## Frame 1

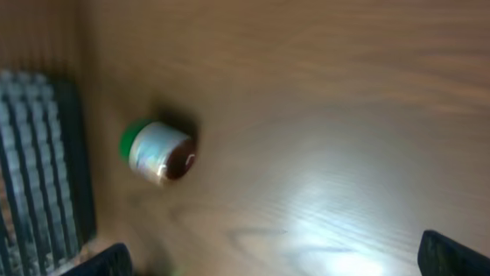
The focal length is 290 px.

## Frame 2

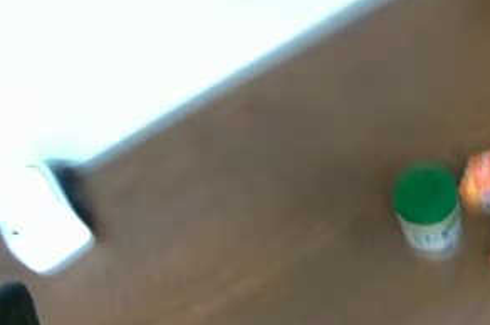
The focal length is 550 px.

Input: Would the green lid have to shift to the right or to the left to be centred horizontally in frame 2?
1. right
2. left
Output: 2
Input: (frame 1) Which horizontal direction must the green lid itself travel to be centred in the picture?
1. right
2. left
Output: 1
